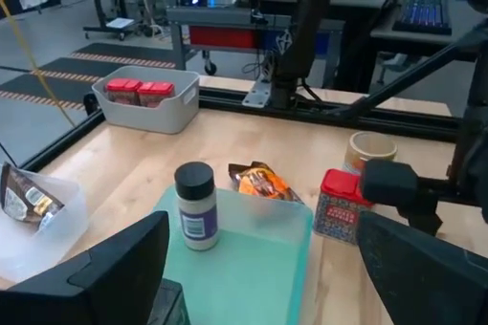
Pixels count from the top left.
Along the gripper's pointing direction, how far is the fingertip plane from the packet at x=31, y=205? 27.6 centimeters
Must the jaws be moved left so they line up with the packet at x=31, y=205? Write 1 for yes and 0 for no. 1
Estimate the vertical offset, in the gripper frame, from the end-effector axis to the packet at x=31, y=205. down by 12.3 centimeters
